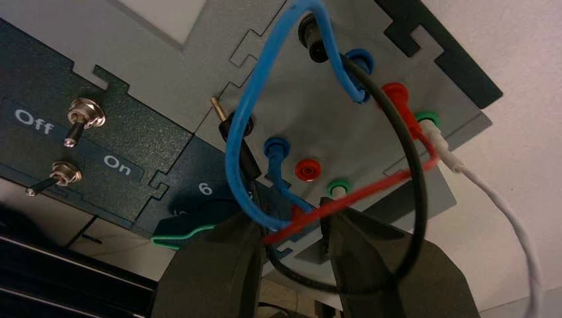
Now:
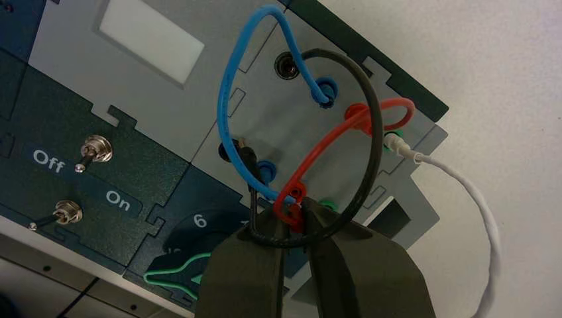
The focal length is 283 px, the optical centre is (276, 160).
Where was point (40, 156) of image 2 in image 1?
[23, 115]
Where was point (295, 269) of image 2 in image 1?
[300, 236]
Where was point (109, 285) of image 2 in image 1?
hidden
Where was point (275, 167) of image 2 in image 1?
[289, 144]
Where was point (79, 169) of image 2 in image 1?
[69, 144]
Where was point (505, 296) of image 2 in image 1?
[492, 249]
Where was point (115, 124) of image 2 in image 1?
[104, 87]
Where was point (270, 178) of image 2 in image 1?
[282, 156]
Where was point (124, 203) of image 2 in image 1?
[124, 167]
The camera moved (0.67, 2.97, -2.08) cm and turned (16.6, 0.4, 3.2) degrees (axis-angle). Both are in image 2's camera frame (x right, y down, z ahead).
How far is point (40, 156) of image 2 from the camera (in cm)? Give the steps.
Match in image 1: (23, 115)
Lens distortion: small
Corrected for the turn = (23, 115) rotated by (-16.6, -0.4, -3.2) degrees = (19, 212)
Parallax in y = 212 - 156 = 56 px
Pixels from centre = 212 - 160 = 52 px
Depth = (focal length * move down - pixels from centre * move ahead) / parallax = (283 * 2.97 - 52 * (-2.08)) / 56 = (840.51 - (-108.16)) / 56 = 948.67 / 56 = 16.9 cm
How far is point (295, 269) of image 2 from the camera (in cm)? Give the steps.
Match in image 1: (300, 236)
Lens distortion: small
Corrected for the turn = (300, 236) rotated by (-16.6, -0.4, -3.2) degrees = (308, 332)
Parallax in y = 332 - 269 = 63 px
Pixels from centre = 332 - 160 = 172 px
Depth = (focal length * move down - pixels from centre * move ahead) / parallax = (283 * 2.97 - 172 * (-2.08)) / 63 = (840.51 - (-357.76)) / 63 = 1198.27 / 63 = 19.0 cm
